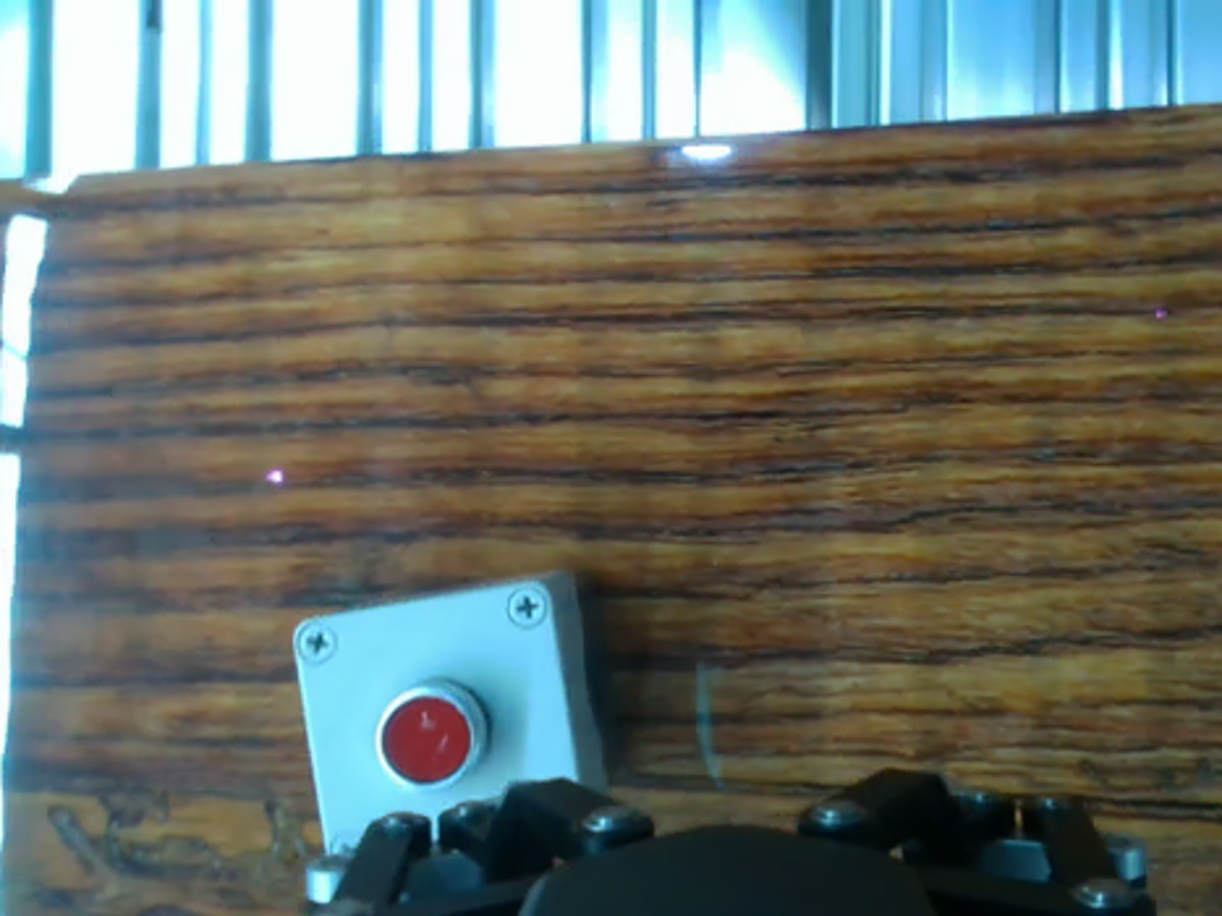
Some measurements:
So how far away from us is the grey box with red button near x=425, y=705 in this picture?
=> 30.9 centimeters
